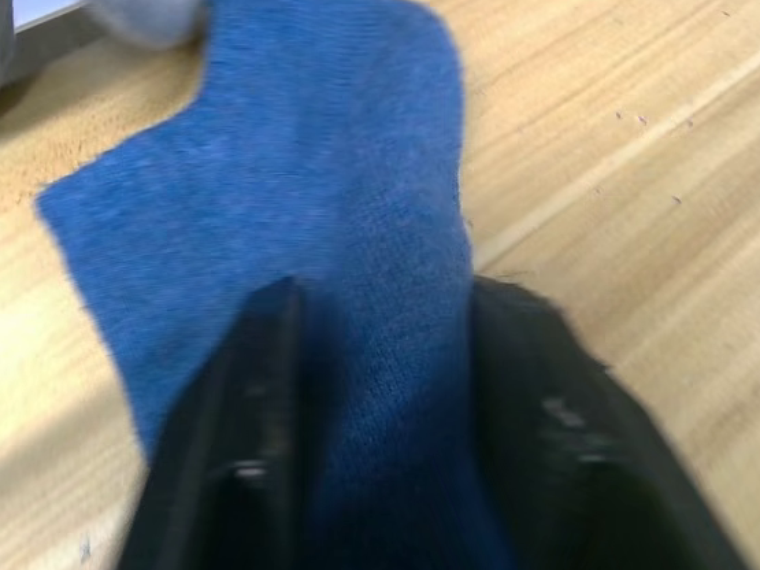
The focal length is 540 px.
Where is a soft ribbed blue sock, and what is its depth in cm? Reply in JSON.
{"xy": [307, 166], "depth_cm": 10.8}
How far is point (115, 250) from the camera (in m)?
0.102
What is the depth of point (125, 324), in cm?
9.6
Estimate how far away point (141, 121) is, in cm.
13.0
